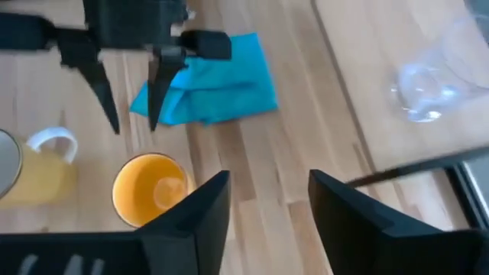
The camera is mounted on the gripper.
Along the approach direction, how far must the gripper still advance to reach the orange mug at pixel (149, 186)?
around 21.9 cm

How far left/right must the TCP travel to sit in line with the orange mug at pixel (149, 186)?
left by 15.9 cm

